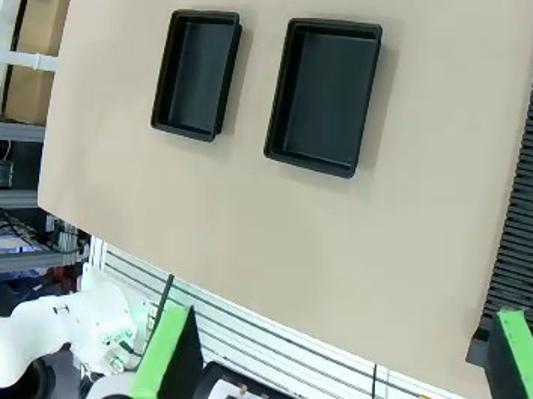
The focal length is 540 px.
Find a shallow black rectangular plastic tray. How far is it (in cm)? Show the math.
Location: (327, 71)
Edge pixels: (308, 167), (336, 21)
Apparent span = sqrt((336 - 308)**2 + (167 - 21)**2) = 149 px
Real span ~ 19.0 cm
Distance = focal length * real span / apparent span = 540 * 19.0 / 149 = 68.9 cm
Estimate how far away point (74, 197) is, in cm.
96.8
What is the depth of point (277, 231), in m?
0.73
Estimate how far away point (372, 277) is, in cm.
66.3
